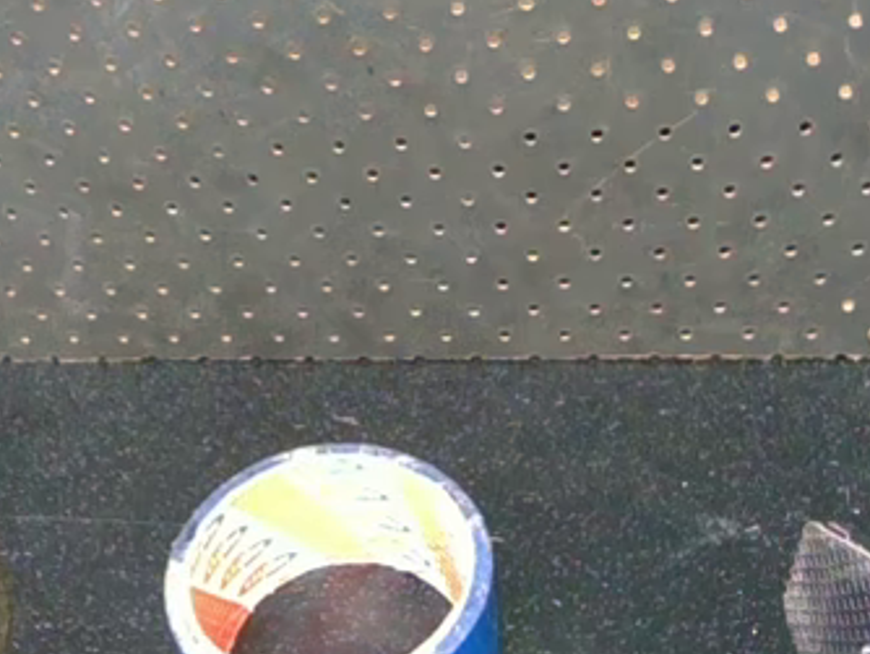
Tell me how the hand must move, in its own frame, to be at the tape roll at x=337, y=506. Left: 2.3 cm; down: 12.1 cm; forward: 13.4 cm
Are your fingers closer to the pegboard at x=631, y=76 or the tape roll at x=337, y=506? The tape roll
